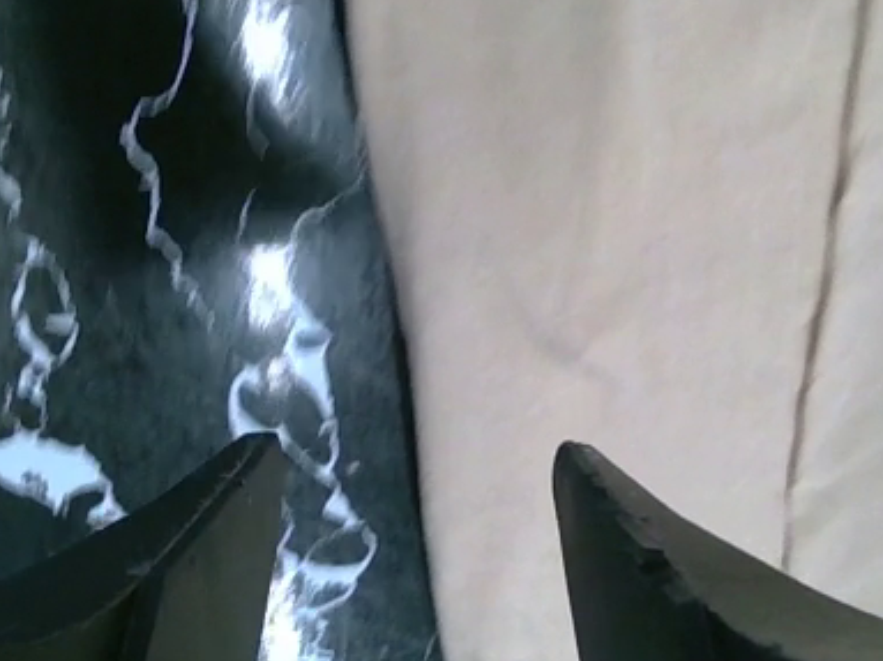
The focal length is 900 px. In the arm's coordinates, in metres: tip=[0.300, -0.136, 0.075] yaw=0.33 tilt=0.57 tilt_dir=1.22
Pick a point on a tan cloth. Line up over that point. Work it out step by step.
Tan cloth: pixel (838, 342)
Where the gripper would land: (314, 319)
Gap right in the picture ≈ 0.156 m
Gap up in the picture ≈ -0.027 m
Picture right, in the arm's axes = (cos(yaw), sin(yaw)) = (cos(0.33), sin(0.33)) = (0.946, 0.324)
Picture up, in the arm's axes = (-sin(yaw), cos(yaw)) = (-0.324, 0.946)
Move = gap right · picture right + gap up · picture up = 0.156 · (0.946, 0.324) + (-0.027) · (-0.324, 0.946) = (0.156, 0.025) m
New position = tip + move = (0.300, -0.136) + (0.156, 0.025) = (0.456, -0.111) m
Distance to move = √(0.156² + 0.025²) = 0.158 m
Lined up before the move (within 0.02 m)? 0.158 ≥ 0.02, so no
